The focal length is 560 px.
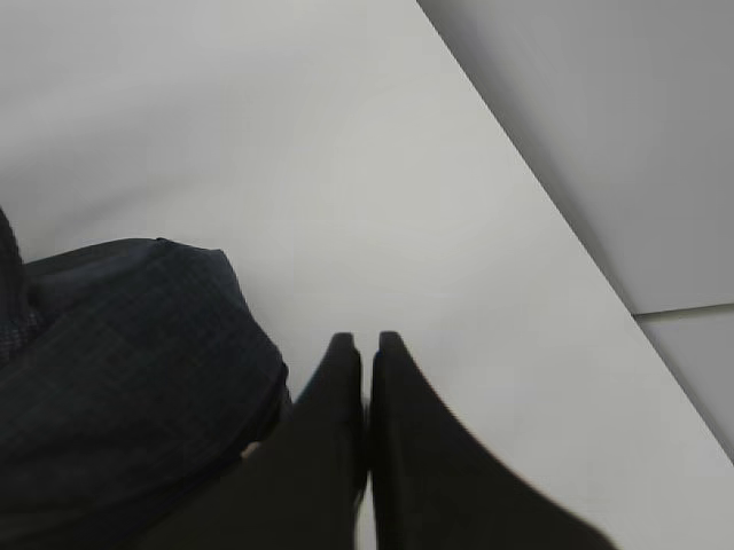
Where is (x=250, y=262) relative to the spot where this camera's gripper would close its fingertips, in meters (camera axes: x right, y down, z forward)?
(-0.070, -0.020, 0.214)

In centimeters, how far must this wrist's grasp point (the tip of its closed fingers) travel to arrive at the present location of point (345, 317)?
22.7

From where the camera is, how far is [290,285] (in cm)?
34.0

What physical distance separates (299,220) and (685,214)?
236mm

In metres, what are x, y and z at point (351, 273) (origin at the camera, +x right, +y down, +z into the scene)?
(-0.011, 0.012, 0.355)

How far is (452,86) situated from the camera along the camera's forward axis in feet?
1.347

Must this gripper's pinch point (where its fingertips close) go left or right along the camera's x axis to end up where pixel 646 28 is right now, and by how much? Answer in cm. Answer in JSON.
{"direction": "right", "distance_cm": 15.1}

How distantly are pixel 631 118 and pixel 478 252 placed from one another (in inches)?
4.90

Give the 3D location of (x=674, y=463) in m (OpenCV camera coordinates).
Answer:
(0.216, 0.148, 0.402)

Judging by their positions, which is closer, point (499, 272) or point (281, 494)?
point (281, 494)

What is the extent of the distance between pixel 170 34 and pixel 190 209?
11.2 cm

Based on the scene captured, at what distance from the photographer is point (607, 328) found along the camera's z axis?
40.8 centimetres

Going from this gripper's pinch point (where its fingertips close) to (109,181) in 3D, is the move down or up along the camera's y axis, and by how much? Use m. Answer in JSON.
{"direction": "up", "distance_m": 0.067}

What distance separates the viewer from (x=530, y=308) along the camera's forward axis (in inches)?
15.40

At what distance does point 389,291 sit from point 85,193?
0.609ft

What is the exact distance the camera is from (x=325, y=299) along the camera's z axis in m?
0.346

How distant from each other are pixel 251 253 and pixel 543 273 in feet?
0.671

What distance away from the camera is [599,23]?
0.328 metres

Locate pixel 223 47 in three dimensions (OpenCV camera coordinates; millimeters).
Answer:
(-93, -131, 359)

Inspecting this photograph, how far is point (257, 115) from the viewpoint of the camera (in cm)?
35.7

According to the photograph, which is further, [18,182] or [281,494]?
[18,182]

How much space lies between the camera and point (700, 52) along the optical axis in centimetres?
28.9

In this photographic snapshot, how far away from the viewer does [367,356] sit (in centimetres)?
10.4

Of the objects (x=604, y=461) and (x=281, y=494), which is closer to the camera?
(x=281, y=494)

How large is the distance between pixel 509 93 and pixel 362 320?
0.204 meters
